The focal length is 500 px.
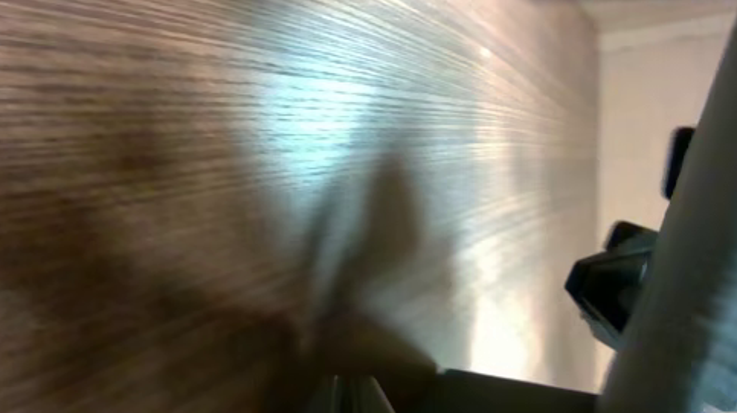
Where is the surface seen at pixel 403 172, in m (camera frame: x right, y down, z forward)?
(0.017, -0.016, 0.244)

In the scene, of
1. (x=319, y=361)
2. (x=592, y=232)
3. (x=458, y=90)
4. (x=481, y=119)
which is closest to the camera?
(x=319, y=361)

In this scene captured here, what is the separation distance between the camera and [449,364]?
0.975 feet

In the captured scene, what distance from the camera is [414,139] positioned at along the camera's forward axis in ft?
0.834

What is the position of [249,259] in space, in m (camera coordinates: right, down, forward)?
(-0.038, 0.017, 0.155)

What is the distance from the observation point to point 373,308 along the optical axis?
0.718 feet

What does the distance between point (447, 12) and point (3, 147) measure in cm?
24.7

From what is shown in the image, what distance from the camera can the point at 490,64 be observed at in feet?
1.168

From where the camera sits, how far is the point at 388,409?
0.257 ft

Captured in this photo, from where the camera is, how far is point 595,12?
2.376ft

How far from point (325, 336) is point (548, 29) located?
442mm

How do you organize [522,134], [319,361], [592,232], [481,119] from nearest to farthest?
[319,361] < [481,119] < [522,134] < [592,232]

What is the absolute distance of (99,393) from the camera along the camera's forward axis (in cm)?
11.2

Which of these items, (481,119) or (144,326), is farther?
(481,119)

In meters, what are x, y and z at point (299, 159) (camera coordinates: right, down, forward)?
(-0.024, -0.017, 0.176)

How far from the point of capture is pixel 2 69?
96 millimetres

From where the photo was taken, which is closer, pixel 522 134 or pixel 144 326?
pixel 144 326

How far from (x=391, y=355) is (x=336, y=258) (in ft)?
0.224

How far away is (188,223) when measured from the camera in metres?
0.134

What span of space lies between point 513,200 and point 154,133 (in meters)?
0.335

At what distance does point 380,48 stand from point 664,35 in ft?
2.442

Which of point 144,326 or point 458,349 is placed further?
point 458,349
